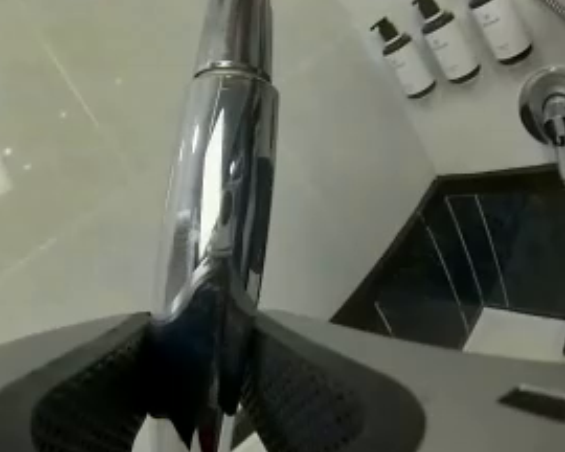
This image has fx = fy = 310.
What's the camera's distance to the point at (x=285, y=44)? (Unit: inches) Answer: roughly 20.6 inches
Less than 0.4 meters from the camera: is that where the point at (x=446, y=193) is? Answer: no
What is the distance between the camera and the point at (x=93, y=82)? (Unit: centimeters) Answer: roughly 34.9 centimeters
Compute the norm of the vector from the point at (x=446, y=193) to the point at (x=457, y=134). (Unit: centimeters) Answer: roughly 17.2 centimeters
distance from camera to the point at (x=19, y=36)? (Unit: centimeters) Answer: roughly 28.1 centimeters
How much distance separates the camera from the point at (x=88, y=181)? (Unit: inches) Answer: roughly 14.2 inches
